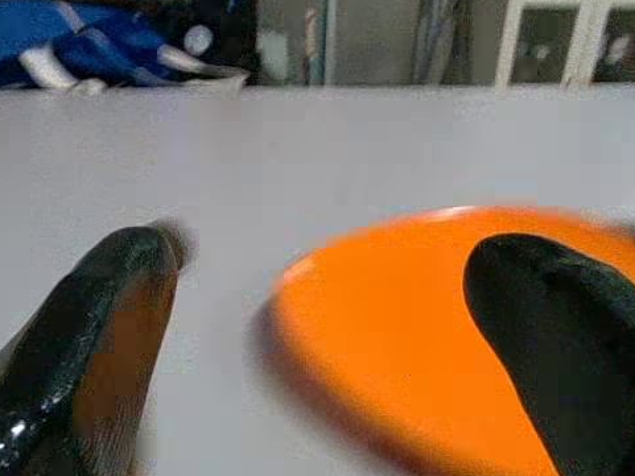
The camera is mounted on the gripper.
the camera and point column 309, row 408 less than 0.085 m apart?
a. Yes
b. No
b. No
Tell me the distance from the viewpoint to point column 355, row 376.
a. 0.11 m
b. 0.74 m
c. 0.21 m
d. 0.39 m
c. 0.21 m
Based on this photo, what's the distance between point column 309, row 408 and point column 164, row 263?
a. 0.29 m
b. 0.62 m
c. 0.13 m
c. 0.13 m
Work out how far point column 279, row 435 is from the camera's viewpoint.
a. 0.35 m
b. 0.06 m
c. 0.20 m
d. 0.11 m
c. 0.20 m
Based on this photo, what's the distance between point column 355, row 376 and point column 606, row 243?
a. 0.11 m
b. 0.20 m
b. 0.20 m
Which is closer to where the photo was taken from, point column 13, row 402 or point column 164, row 263?
a. point column 13, row 402
b. point column 164, row 263
a. point column 13, row 402
